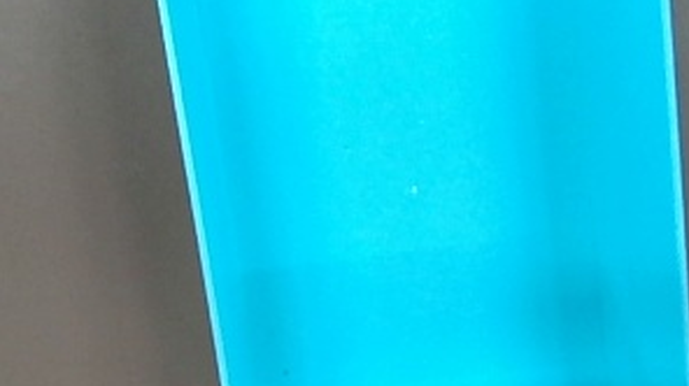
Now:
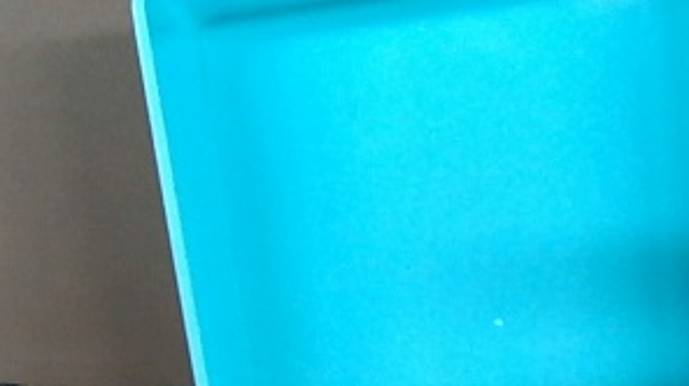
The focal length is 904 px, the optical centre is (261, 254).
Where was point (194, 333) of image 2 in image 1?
[193, 172]
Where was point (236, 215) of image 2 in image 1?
[224, 112]
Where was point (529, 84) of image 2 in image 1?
[434, 17]
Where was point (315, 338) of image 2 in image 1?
[282, 203]
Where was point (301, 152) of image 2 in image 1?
[271, 66]
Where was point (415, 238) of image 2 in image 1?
[354, 129]
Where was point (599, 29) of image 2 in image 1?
out of view
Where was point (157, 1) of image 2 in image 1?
out of view
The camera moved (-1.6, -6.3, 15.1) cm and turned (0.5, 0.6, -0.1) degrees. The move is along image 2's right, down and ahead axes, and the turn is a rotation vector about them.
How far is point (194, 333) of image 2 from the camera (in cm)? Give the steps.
In image 1: (193, 172)
Lens distortion: small
Corrected for the turn = (193, 172) rotated by (-0.5, -0.6, 0.1) degrees = (184, 180)
Shift in y = 180 - 333 = -153 px
Pixels from centre = 180 - 254 = -74 px
Depth = (focal length × move down - pixels from centre × move ahead) / shift = (904 × (-6.3) - (-74) × 15.1) / (-153) = (-5695.2 - (-1117.4)) / (-153) = -4577.8 / (-153) = 29.9 cm
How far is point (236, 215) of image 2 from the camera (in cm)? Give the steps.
In image 1: (224, 112)
Lens distortion: small
Corrected for the turn = (224, 112) rotated by (-0.5, -0.6, 0.1) degrees = (215, 120)
Shift in y = 120 - 215 = -95 px
Pixels from centre = 120 - 254 = -134 px
Depth = (focal length × move down - pixels from centre × move ahead) / shift = (904 × (-6.3) - (-134) × 15.1) / (-95) = (-5695.2 - (-2023.4)) / (-95) = -3671.8 / (-95) = 38.7 cm
